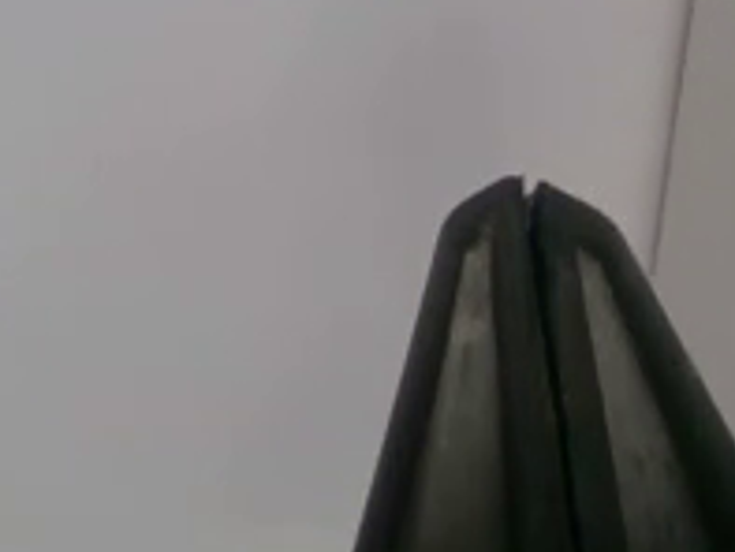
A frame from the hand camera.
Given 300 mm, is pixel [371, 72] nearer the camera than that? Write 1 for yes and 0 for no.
0
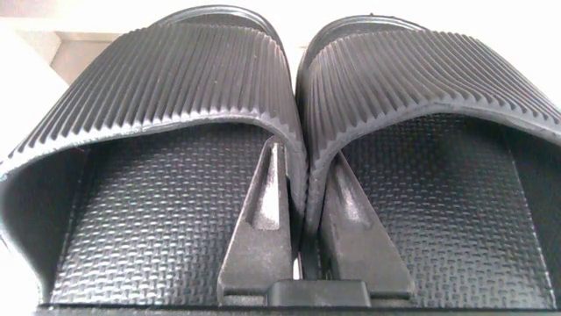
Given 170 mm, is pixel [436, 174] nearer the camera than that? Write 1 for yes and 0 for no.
1
